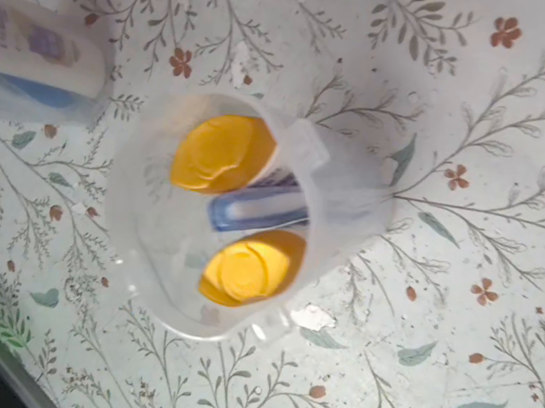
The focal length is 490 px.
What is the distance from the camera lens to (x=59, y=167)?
1.302 ft

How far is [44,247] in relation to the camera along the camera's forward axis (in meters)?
0.405

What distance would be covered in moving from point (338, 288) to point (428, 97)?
0.121 m

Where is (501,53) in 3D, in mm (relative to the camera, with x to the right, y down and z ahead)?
(129, -79, 255)

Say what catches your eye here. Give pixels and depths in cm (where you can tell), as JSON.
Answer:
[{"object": "clear cup", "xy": [342, 191]}, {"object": "blue toothbrush", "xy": [257, 210], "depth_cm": 18.5}]

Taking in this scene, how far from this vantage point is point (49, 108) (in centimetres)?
35.4

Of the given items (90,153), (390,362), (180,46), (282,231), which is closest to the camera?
(282,231)

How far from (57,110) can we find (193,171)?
0.210 m

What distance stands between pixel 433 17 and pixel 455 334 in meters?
0.172

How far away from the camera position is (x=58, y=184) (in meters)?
0.397

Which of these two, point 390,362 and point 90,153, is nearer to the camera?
point 390,362

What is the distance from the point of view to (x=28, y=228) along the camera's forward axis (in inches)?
16.19

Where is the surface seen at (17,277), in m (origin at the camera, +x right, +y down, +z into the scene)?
(-0.185, 0.051, 0.417)

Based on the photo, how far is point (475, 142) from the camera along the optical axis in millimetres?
263

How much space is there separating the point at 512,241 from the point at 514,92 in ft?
0.255

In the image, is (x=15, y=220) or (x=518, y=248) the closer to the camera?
(x=518, y=248)

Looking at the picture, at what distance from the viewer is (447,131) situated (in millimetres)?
270

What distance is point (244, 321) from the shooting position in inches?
6.83
